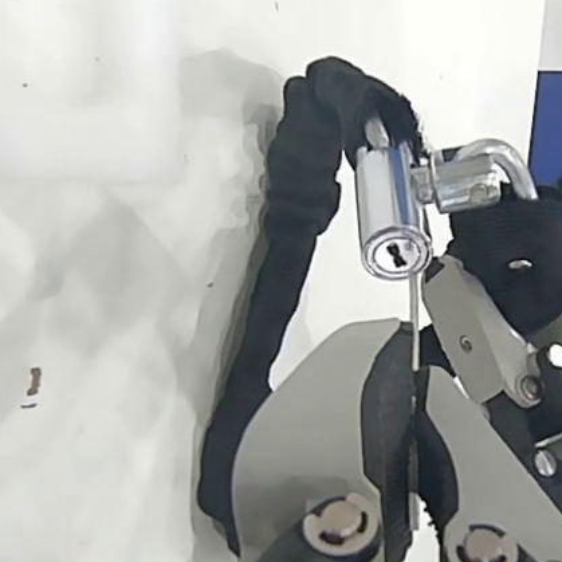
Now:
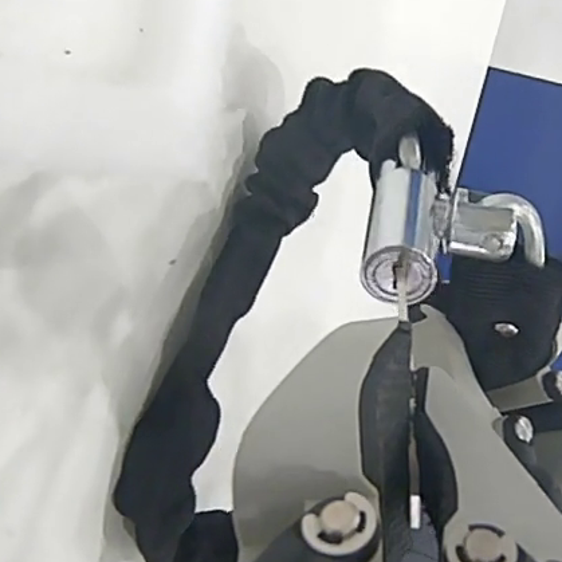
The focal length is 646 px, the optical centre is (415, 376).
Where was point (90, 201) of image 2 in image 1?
[115, 233]
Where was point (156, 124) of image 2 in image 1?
[121, 137]
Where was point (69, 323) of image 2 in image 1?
[113, 347]
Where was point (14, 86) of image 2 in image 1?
out of view
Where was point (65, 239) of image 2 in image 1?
[96, 269]
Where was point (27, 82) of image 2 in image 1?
out of view
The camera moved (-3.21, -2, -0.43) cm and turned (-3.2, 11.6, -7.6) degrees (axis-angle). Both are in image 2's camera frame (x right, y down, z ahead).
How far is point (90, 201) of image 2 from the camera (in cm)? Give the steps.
Same point in image 1: (115, 233)
Lens distortion: small
With the camera's turn undone = (115, 233) rotated by (3.2, -11.6, 7.6) degrees = (-41, 120)
Shift in x = -41 - 90 = -131 px
Pixels from centre = -41 - 415 = -456 px
Depth = (focal length * move right - pixels from centre * move ahead) / shift = (646 * (-3.21) - (-456) * (-0.43)) / (-131) = (-2073.66 - 196.08) / (-131) = -2269.74 / (-131) = 17.3 cm
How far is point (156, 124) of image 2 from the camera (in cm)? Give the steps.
Same point in image 1: (121, 137)
Lens distortion: too large to triangulate
Depth ~ 12.6 cm
